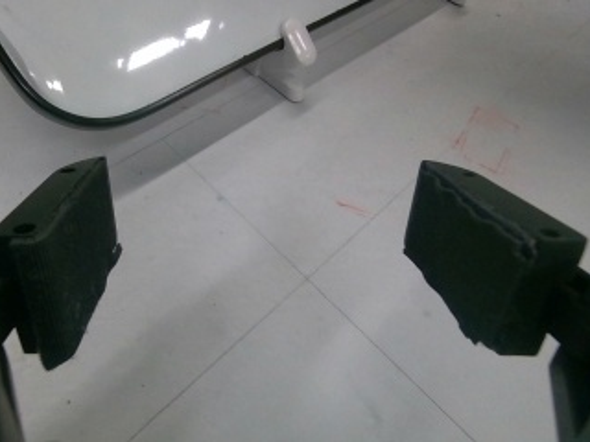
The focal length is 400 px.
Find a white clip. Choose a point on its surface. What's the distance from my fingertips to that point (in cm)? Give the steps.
Where the fingertips would meet: at (255, 203), depth ≈ 10.8 cm
White clip: at (279, 67), depth ≈ 19.9 cm
Forward = object depth - fingertip depth = 19.9 - 10.8 = 9.1 cm
Right of the fingertips ≈ 1.6 cm
Down from the fingertips ≈ -7.2 cm
Total distance = sqrt(forward^2 + right^2 + down^2) = sqrt(9.1^2 + 1.6^2 + (-7.2)^2) = 11.7 cm
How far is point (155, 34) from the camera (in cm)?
15.4
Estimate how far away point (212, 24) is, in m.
0.166
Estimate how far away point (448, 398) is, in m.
0.137
